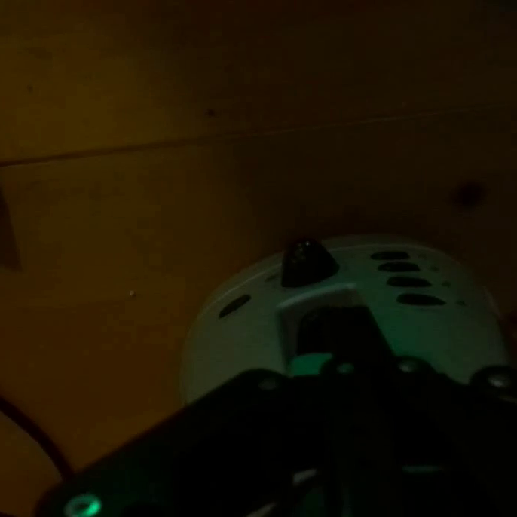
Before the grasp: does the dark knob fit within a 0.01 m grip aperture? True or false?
false
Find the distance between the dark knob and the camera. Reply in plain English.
Roughly 0.223 m.
